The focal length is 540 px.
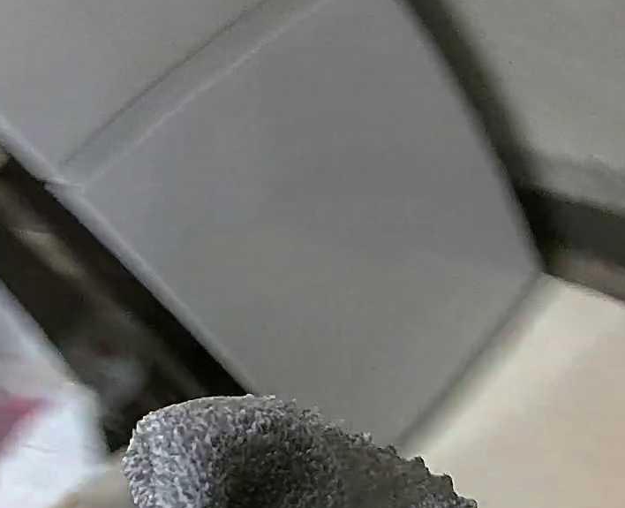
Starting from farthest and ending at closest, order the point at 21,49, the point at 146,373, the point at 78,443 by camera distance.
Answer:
the point at 146,373, the point at 21,49, the point at 78,443

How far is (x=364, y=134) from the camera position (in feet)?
2.189

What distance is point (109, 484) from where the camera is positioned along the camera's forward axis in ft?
0.569

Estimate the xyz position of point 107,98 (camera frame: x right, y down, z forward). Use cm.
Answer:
(-19.5, -16.7, 51.3)

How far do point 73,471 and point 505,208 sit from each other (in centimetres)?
71.1

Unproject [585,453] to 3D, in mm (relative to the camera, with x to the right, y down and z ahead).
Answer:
(376, 229, 626)

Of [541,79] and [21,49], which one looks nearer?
[21,49]

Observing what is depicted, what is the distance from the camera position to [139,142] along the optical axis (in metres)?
0.533

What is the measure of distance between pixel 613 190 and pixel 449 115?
11.02 inches

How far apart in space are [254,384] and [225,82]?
353 mm

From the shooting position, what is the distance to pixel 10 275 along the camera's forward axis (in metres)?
0.627

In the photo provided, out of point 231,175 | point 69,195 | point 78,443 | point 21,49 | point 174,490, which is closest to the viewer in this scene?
point 174,490

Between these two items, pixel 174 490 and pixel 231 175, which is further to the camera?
pixel 231 175

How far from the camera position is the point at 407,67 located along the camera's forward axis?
27.10 inches

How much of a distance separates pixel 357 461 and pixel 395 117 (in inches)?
24.27

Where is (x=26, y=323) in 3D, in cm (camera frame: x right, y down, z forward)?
(-29.6, 6.3, 50.8)

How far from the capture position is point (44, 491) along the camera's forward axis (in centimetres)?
34.3

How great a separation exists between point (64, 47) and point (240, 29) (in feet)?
0.616

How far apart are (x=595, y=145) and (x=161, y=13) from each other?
0.599 metres

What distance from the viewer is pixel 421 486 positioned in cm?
12.5

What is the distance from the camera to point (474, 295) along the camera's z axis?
804 millimetres

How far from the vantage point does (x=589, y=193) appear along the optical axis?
0.798m
